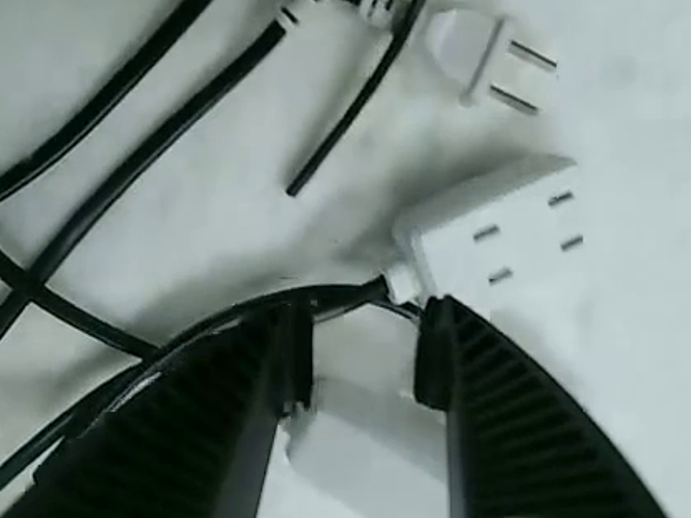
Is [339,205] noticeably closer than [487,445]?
No

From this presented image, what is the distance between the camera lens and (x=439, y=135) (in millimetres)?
204

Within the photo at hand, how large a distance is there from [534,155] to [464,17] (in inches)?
1.76

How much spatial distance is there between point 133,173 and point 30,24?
0.140ft

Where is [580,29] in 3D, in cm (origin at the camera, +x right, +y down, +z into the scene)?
(6.6, -6.4, 20.6)

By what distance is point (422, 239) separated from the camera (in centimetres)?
18.5

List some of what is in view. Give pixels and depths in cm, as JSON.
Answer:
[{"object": "white outlet socket", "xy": [369, 465], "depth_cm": 18.6}]

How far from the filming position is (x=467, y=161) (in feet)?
0.68

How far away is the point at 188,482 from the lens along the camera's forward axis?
91 millimetres

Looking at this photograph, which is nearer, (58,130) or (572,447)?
(572,447)

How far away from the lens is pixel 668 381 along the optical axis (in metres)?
0.23

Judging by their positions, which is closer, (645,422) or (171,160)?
(171,160)

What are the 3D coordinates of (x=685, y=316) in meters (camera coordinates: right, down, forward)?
(0.104, 0.018, 0.229)

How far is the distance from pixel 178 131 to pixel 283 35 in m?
0.04

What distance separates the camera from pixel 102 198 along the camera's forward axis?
0.19 meters

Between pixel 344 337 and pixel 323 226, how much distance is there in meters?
0.03

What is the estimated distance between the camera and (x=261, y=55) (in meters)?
0.18

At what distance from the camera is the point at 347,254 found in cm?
20.6
